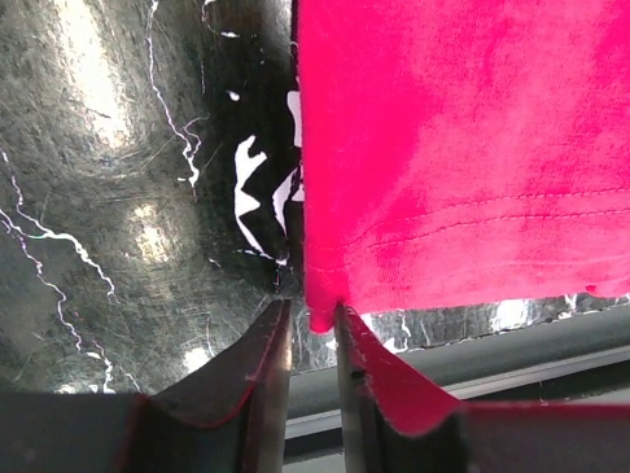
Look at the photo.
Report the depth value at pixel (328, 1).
approx. 4.5 in
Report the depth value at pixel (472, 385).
approx. 7.7 in
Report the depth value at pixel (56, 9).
approx. 4.4 in
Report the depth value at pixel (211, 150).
approx. 5.2 in
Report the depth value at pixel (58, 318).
approx. 5.8 in
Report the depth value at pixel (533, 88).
approx. 5.1 in
